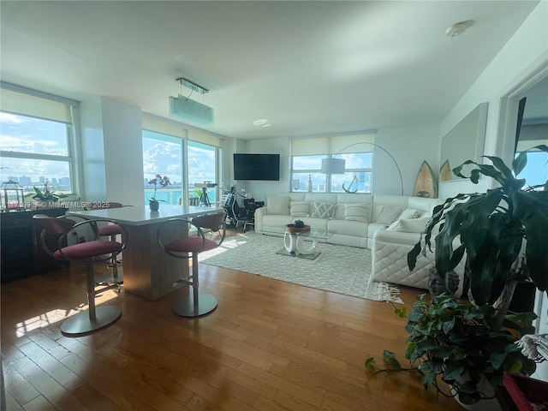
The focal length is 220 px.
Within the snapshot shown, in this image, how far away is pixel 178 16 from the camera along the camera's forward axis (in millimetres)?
1594

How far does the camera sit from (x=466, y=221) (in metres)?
0.94

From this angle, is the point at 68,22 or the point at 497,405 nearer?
the point at 497,405

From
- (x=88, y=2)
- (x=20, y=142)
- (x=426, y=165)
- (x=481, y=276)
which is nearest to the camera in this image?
(x=481, y=276)

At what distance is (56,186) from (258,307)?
11.5 feet

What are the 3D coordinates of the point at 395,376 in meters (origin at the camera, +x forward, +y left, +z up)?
(1.37, -0.75, -1.05)

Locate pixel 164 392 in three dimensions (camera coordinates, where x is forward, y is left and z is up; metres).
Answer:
(1.26, 0.62, -1.05)

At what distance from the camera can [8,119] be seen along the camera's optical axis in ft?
9.11

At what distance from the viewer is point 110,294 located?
7.67 feet

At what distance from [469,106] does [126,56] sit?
12.7 feet

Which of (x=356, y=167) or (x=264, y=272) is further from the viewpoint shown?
(x=356, y=167)

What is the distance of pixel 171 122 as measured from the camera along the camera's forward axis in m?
4.45

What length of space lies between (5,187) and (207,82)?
9.36ft

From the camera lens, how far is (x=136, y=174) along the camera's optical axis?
3.67 m

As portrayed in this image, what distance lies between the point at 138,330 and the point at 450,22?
11.0 ft

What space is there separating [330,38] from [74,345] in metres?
3.05

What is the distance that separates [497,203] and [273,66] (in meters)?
2.15

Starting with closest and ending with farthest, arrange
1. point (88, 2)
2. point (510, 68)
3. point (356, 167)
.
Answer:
1. point (88, 2)
2. point (510, 68)
3. point (356, 167)

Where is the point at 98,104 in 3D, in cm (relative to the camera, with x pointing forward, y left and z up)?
(318, 251, 145)

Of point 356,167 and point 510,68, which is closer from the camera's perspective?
point 510,68

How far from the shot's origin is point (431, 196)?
13.7ft

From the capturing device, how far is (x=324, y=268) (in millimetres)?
3094

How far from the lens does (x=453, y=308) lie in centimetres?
117
